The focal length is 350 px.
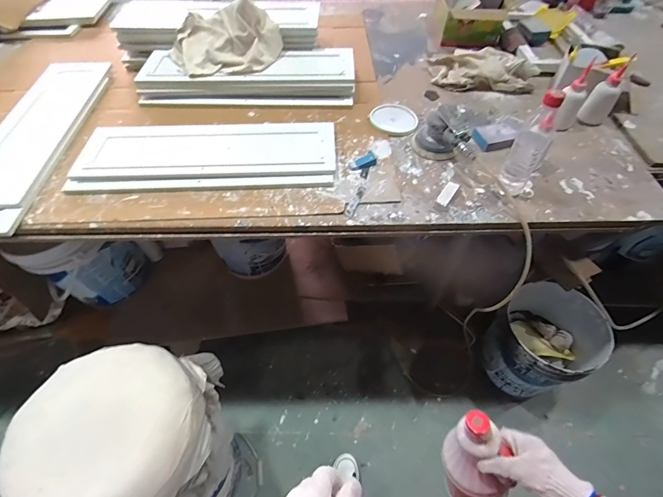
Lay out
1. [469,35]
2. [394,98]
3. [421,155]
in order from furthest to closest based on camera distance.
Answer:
[469,35], [394,98], [421,155]

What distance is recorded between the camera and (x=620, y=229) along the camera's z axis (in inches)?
29.20

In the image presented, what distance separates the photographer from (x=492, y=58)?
3.401ft

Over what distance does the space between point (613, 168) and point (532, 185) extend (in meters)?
0.218

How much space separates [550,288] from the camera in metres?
1.121

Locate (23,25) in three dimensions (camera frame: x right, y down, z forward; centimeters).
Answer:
(-107.9, -77.8, 121.3)

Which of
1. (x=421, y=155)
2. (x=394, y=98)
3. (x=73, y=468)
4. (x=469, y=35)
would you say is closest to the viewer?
(x=73, y=468)

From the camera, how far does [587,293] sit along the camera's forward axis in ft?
3.427

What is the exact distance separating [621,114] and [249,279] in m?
1.282

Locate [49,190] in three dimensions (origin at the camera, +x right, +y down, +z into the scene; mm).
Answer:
(-633, -129, 778)

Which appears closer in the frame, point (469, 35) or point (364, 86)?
point (364, 86)

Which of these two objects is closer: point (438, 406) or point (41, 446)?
point (41, 446)

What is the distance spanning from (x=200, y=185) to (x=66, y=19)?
1070mm

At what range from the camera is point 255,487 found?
3.685 ft

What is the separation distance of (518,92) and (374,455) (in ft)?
4.079

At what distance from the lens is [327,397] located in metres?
1.298

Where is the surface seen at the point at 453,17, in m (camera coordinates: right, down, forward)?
(0.393, -0.743, 1.117)

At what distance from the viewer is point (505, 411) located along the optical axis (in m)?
1.278

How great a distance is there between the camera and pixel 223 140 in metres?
0.834

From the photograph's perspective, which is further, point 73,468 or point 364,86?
point 364,86

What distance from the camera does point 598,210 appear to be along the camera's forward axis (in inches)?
29.31

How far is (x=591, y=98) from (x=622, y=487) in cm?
126.2

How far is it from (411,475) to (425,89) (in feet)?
4.048
